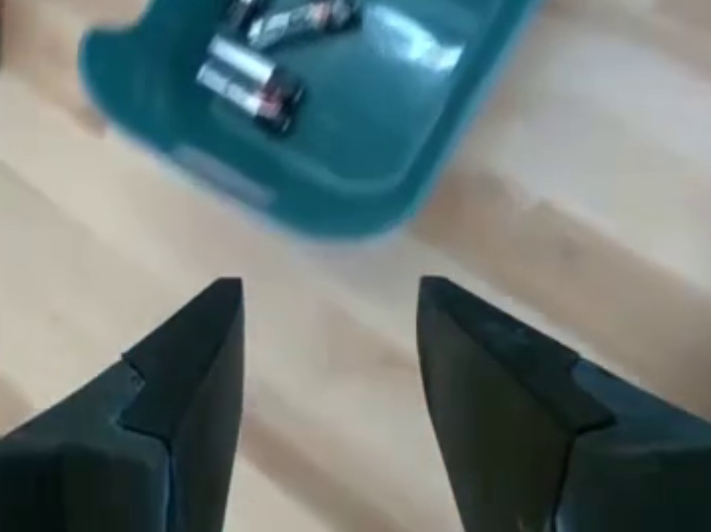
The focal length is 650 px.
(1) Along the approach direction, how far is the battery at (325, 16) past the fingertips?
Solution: Approx. 0.207 m
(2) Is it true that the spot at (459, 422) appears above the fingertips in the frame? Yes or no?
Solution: No
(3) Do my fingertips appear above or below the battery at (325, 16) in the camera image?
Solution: Below
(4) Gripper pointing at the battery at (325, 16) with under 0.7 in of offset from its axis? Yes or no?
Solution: No
